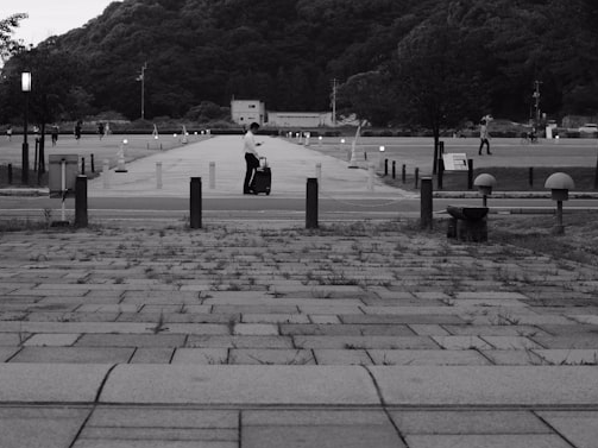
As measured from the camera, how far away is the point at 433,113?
1434 inches

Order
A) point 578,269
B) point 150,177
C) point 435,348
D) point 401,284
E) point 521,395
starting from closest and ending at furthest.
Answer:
point 521,395 → point 435,348 → point 401,284 → point 578,269 → point 150,177

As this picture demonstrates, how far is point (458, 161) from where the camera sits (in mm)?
33452

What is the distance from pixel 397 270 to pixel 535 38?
2184 centimetres

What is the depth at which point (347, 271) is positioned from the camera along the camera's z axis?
10943 mm

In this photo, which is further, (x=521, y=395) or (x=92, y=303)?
(x=92, y=303)

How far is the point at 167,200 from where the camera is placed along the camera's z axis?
82.1 feet

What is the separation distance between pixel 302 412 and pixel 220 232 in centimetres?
1165

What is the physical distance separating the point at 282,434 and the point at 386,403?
73 centimetres

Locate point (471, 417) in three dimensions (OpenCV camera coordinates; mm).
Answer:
(813, 913, 4984)

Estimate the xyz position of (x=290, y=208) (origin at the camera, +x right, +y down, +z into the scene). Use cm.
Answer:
(-19, -35, 2308)

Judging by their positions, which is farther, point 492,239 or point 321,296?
point 492,239

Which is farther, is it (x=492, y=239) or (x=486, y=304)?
(x=492, y=239)

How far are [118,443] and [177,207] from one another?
61.7 feet

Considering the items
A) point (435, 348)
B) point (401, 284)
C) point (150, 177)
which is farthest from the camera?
point (150, 177)

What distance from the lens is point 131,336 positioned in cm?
677

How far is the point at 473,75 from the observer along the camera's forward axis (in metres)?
37.1

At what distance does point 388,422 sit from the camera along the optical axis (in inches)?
191

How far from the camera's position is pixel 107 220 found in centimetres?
1957

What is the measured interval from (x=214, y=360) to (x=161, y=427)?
1318mm

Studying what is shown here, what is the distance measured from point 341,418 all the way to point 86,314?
3364 mm

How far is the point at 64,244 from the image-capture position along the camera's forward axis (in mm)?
14018

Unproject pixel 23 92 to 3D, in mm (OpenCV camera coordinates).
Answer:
(-9514, -4547, 35098)
